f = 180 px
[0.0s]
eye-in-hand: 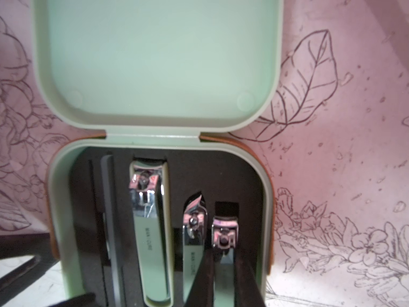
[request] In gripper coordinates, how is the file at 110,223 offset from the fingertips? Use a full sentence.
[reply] Using the gripper's own axes, the move from the fingertips to the file at 110,223 is 2.3 inches left, 0.7 inches up and 0.2 inches forward.
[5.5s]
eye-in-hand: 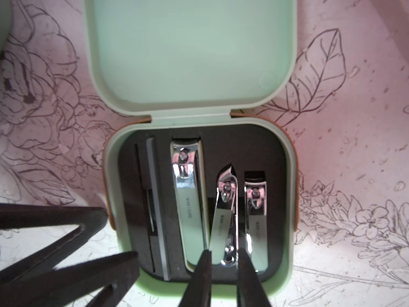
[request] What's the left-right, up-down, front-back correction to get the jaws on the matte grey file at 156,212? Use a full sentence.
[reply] Using the gripper's own axes, the move from the fingertips to the matte grey file at 156,212 is 1.7 inches left, 0.3 inches up and 0.9 inches forward.
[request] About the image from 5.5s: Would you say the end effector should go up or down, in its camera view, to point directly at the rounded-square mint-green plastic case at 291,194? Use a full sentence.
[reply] To aim directly at the rounded-square mint-green plastic case at 291,194, the end effector must shift, in its own camera frame, up.
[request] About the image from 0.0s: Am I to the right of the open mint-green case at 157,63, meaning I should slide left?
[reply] Yes.
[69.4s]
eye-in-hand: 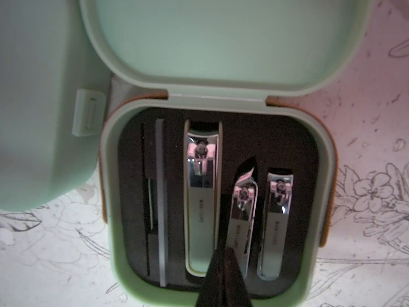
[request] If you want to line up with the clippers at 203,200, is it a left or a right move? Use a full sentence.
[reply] Measured against the claw, the clippers at 203,200 lie left.
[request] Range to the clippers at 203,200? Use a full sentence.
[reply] Along the camera's viewing axis, the clippers at 203,200 are 3.5 inches out.
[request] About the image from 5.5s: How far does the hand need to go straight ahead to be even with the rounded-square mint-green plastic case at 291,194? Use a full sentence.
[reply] Along the gripper's pointing direction, the rounded-square mint-green plastic case at 291,194 lies ahead of the fingertips by 0.7 inches.
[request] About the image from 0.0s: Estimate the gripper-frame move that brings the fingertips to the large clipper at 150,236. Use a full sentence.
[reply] Your fingertips get to the large clipper at 150,236 if you move the hand 1.5 inches left, 0.6 inches up and 0.1 inches forward.
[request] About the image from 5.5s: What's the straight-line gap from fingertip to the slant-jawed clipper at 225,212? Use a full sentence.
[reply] The slant-jawed clipper at 225,212 is located 0.9 inches from the end effector's fingertips.
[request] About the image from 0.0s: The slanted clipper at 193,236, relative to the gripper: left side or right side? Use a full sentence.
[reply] With the gripper as reference, the slanted clipper at 193,236 sits to the left.
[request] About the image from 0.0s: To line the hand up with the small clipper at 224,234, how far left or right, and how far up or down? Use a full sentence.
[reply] In the plane normal to the approach direction, the tool must move to align with the small clipper at 224,234 by 0.0 inches left and 0.6 inches up.
